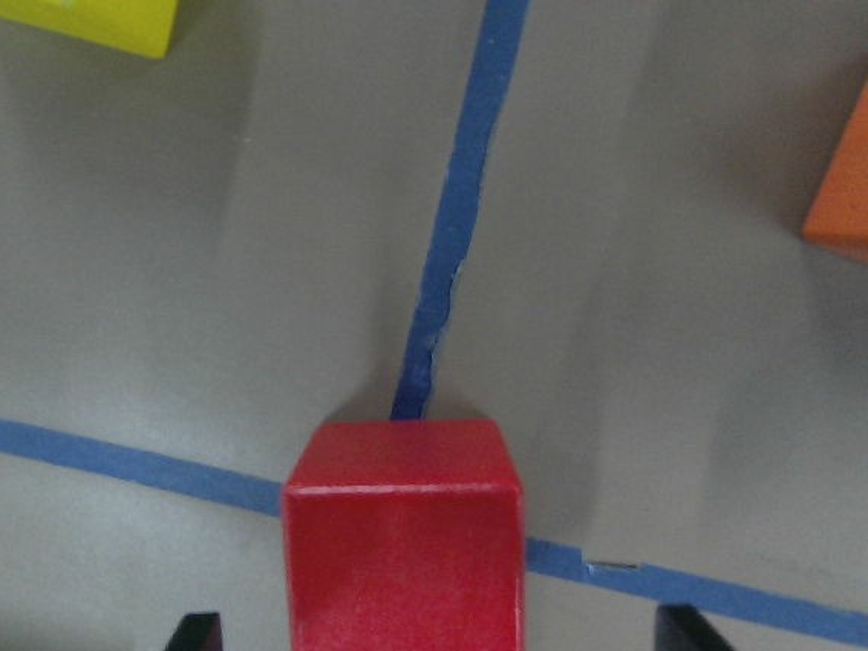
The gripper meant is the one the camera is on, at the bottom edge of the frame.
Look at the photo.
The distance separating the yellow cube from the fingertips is 5.9 inches.
